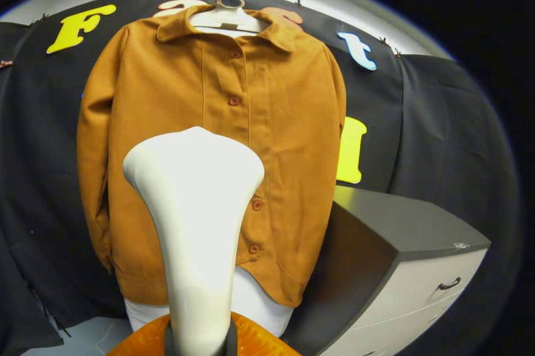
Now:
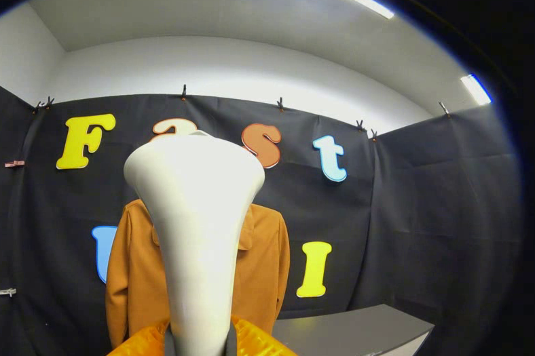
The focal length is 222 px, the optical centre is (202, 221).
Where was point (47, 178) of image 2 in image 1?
[35, 64]
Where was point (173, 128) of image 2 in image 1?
[181, 5]
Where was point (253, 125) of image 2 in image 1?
[272, 8]
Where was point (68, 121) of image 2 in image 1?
[64, 20]
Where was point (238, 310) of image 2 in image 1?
[286, 132]
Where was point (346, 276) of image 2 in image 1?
[382, 166]
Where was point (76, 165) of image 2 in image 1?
[68, 44]
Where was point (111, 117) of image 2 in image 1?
[111, 6]
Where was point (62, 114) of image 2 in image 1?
[57, 17]
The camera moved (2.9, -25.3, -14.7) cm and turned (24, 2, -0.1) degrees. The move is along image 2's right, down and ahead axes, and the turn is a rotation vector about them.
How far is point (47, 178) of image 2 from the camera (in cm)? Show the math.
Same point in image 1: (35, 64)
Lens distortion: too large to triangulate
Depth: about 83.2 cm
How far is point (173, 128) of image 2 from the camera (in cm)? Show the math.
Same point in image 1: (181, 5)
Lens distortion: too large to triangulate
Depth: about 94.0 cm
